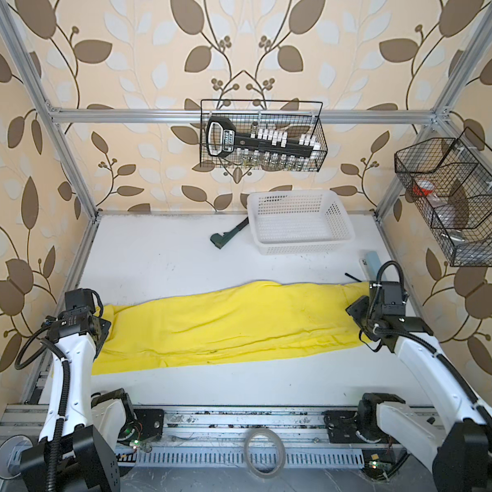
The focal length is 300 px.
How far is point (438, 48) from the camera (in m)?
0.806
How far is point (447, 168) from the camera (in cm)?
86.4
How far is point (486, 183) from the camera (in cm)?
73.5
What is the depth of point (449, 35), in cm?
78.3
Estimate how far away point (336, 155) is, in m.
1.057
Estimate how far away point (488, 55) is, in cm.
78.4
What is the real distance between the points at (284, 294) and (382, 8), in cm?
79.4
